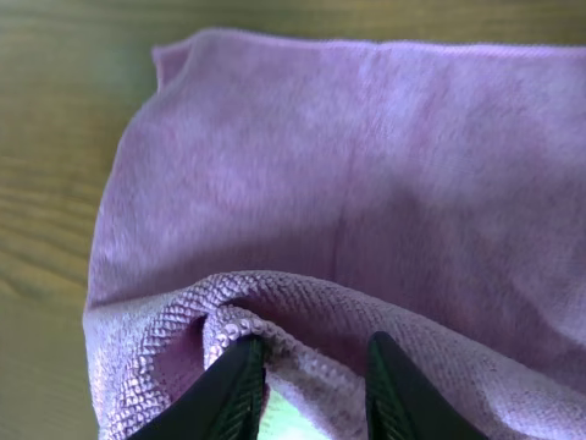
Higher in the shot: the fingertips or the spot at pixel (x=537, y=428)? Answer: In the shot, the fingertips appear higher than the spot at pixel (x=537, y=428).
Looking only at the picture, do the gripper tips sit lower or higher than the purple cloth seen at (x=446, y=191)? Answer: The gripper tips are lower in the picture.
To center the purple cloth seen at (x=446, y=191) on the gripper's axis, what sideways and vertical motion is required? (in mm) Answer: To aim the arm at the purple cloth seen at (x=446, y=191), jog it 64 millimeters to the right and 3 millimeters up.
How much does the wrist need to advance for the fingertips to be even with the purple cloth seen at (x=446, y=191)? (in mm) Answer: The gripper's remaining advance to be level with the purple cloth seen at (x=446, y=191) is 109 millimeters.
